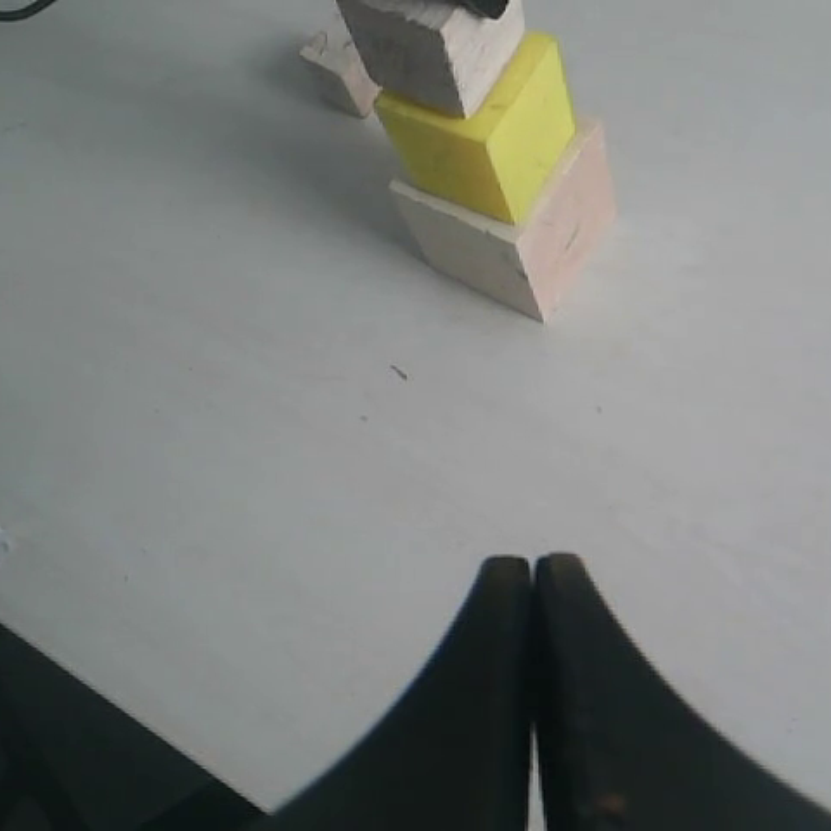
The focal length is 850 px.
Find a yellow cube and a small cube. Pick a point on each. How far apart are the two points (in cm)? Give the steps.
Yellow cube: at (487, 163), depth ≈ 36.4 cm
Small cube: at (521, 267), depth ≈ 41.8 cm
Offset in the image plane ≈ 4.0 cm
Depth offset = 41.8 − 36.4 = 5.4 cm
Straight-line distance = √(offset in the image plane² + depth offset²) = √(4.0² + 5.4²) = 6.7 cm
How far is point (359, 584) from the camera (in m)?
0.429
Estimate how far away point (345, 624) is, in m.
0.422
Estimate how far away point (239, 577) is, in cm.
44.4
